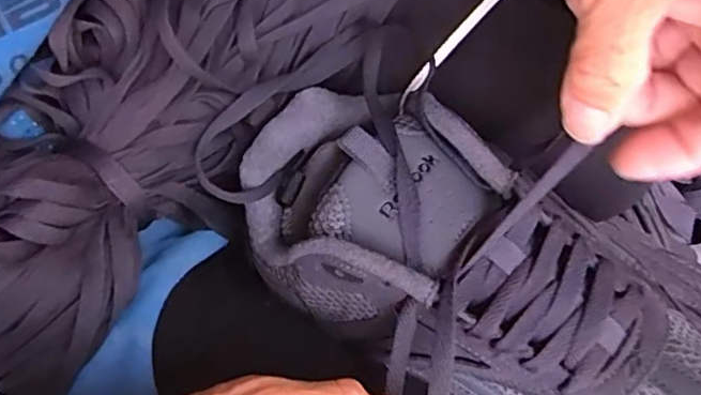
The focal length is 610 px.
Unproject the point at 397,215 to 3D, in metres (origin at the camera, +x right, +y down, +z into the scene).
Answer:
(0.018, 0.007, 0.232)

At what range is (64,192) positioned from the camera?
23.1 centimetres

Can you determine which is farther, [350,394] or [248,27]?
[248,27]

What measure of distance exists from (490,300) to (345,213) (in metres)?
0.063

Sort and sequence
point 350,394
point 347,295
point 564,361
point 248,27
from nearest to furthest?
1. point 350,394
2. point 564,361
3. point 347,295
4. point 248,27

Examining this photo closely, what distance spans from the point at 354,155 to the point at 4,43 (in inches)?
5.60

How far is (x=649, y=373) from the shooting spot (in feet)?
0.705

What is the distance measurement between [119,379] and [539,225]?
0.172 m

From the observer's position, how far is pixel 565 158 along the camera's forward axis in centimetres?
21.4

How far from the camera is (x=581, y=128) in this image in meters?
0.205

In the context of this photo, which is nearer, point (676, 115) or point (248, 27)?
point (676, 115)

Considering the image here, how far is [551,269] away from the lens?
0.746 ft

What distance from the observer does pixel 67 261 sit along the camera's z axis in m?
0.238

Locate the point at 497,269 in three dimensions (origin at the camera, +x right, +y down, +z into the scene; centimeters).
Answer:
(5.4, 2.7, 22.6)

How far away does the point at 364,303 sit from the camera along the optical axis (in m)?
0.244

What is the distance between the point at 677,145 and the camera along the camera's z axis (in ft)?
0.666

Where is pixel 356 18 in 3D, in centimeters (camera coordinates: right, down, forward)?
(0.3, -8.4, 28.9)

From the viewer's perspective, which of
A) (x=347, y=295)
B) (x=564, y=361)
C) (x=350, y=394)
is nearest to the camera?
(x=350, y=394)

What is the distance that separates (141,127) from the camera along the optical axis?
0.836 feet

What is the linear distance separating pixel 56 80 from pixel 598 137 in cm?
21.4

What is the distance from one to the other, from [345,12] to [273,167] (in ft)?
0.265

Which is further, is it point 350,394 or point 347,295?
point 347,295

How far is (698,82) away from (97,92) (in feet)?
0.774
